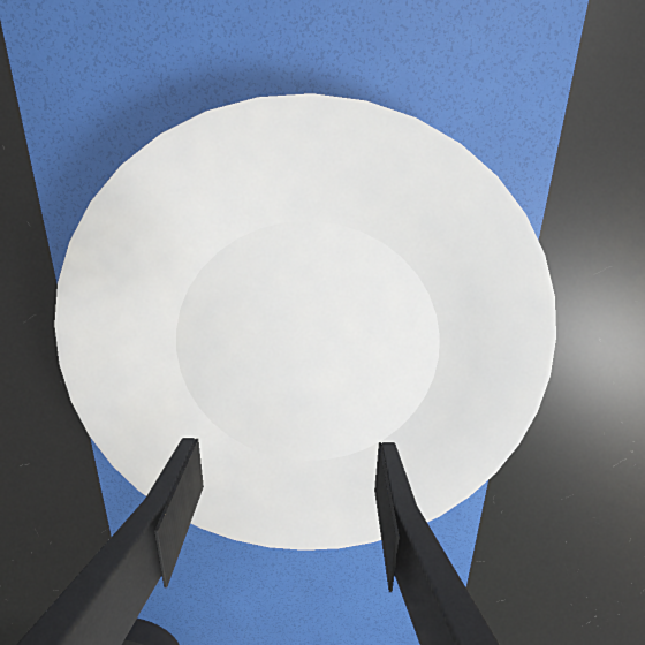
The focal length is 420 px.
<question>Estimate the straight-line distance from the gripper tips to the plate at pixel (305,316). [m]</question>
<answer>Around 0.110 metres.</answer>
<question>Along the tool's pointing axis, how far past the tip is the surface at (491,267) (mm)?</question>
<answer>Around 100 millimetres.</answer>
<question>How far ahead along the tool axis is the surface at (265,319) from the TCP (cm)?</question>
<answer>Around 10.9 centimetres.</answer>
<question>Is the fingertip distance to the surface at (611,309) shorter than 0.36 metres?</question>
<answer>Yes.</answer>
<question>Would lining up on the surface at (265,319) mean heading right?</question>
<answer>No.</answer>
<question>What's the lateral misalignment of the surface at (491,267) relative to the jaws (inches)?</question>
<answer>3.9 inches to the right.</answer>
